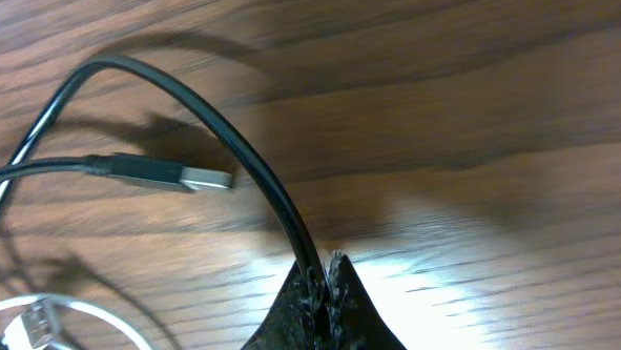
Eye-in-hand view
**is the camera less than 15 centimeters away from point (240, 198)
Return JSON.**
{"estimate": true}

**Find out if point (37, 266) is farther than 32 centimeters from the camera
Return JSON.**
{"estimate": false}

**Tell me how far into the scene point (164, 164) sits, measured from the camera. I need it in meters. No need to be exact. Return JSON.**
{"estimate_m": 0.11}

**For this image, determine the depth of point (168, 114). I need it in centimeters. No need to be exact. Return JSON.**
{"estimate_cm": 11}

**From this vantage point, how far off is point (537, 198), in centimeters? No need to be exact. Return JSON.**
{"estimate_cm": 10}

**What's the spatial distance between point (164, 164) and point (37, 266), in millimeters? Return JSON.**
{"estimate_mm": 74}

